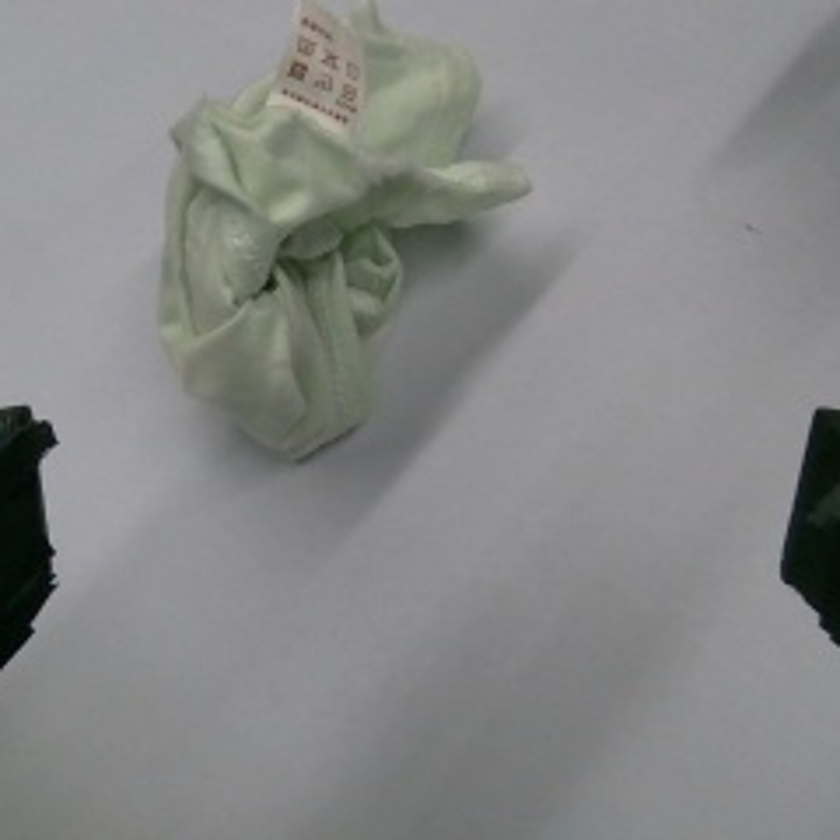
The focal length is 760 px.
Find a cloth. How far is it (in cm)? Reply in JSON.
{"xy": [299, 264], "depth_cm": 19.5}
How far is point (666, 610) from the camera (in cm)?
18.5
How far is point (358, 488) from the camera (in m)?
0.208
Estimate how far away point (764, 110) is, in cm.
25.4
